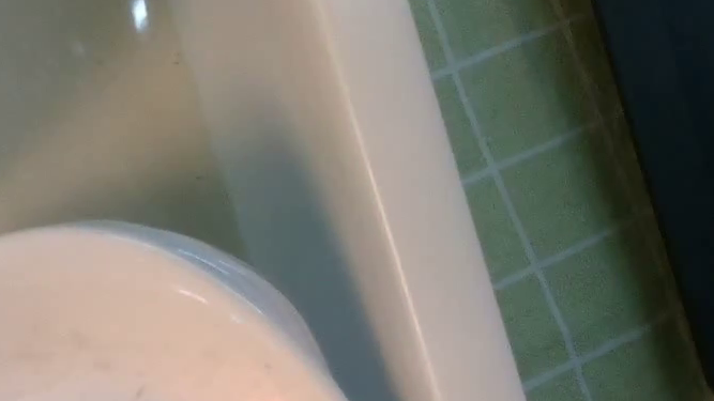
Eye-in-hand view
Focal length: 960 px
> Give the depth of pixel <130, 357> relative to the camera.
8.0 inches
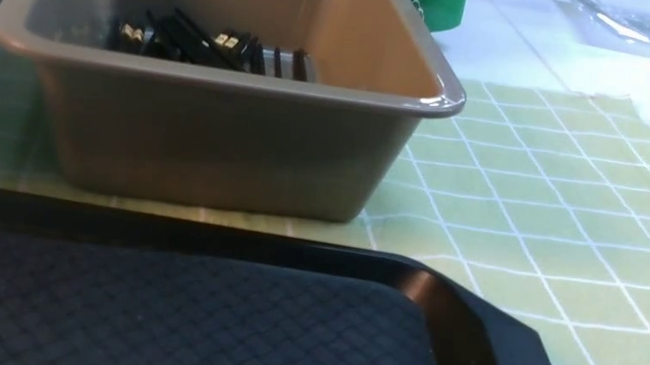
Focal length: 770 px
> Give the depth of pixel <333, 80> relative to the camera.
21.4 inches
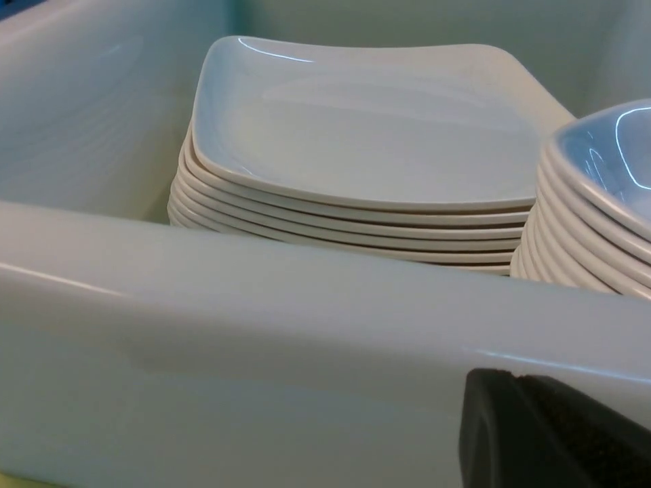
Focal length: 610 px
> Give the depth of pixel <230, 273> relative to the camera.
5.8 inches
